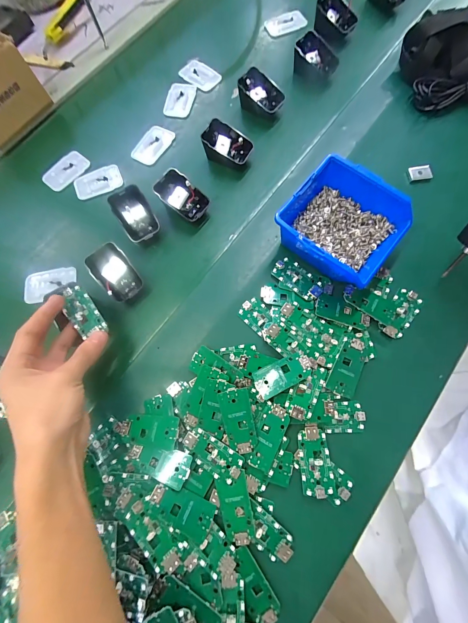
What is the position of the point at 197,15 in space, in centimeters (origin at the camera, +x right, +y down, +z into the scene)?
(-7.2, -57.5, 52.4)

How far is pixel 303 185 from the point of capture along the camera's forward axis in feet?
0.98

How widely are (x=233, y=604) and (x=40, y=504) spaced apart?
0.644 ft

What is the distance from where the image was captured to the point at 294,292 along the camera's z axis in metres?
0.33

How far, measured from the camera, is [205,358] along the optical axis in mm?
303

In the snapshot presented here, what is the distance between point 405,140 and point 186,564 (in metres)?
0.58

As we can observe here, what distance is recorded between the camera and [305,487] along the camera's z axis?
0.27 m

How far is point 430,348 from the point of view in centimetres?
31.0

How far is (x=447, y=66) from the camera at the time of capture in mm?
392

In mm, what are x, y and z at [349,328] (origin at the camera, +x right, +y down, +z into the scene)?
(134, 20, 312)

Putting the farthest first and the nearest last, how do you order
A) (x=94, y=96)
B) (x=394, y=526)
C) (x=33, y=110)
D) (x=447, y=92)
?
(x=94, y=96) → (x=33, y=110) → (x=447, y=92) → (x=394, y=526)

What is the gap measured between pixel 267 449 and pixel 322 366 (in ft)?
0.35

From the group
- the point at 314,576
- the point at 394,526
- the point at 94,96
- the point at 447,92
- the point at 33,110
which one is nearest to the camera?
the point at 314,576

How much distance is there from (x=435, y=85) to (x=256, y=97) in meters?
0.25

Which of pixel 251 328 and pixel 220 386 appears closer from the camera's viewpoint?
pixel 220 386

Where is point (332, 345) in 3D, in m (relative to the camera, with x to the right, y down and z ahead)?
(0.112, 0.039, 0.307)

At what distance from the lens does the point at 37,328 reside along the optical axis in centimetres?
25.9

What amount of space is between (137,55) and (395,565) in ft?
2.95

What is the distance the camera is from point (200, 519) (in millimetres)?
259

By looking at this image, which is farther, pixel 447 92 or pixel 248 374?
pixel 447 92

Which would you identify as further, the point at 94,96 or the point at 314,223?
the point at 94,96

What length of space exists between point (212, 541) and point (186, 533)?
0.092 ft

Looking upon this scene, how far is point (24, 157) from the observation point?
454 millimetres
